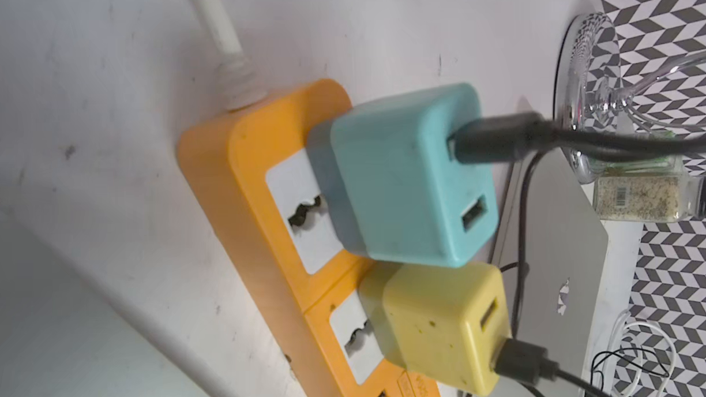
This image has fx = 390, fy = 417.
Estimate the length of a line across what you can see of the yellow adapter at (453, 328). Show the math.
Physical size ≈ 4.9 cm
Edges: (373, 330), (510, 328)
Apparent size = √((510 - 373)² + (330 - 328)²) = 137 px
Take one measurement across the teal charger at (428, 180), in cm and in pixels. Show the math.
Physical size ≈ 5.0 cm
Edges: (325, 199), (489, 169)
Apparent size = √((489 - 325)² + (199 - 169)²) = 167 px
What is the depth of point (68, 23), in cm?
10.0
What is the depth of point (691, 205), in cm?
43.0
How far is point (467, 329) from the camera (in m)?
0.122
